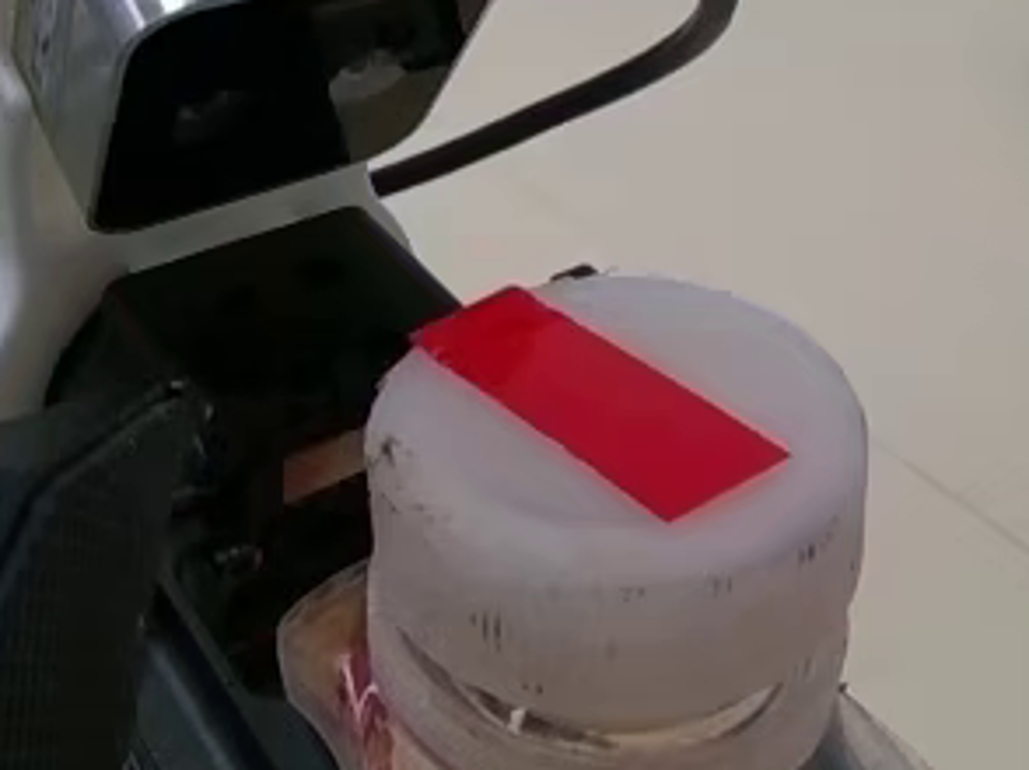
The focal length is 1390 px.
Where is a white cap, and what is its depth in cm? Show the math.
Location: (614, 666)
Endpoints: (376, 554), (859, 554)
Span in the image = 859 − 376 = 483 px
True span ≈ 3.8 cm
Distance = focal length × true span ÷ span in the image = 1390 × 3.8 ÷ 483 = 10.9 cm
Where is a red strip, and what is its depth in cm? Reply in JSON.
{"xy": [666, 446], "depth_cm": 10.9}
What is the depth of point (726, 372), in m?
0.119
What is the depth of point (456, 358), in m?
0.120
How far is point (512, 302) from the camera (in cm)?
12.8
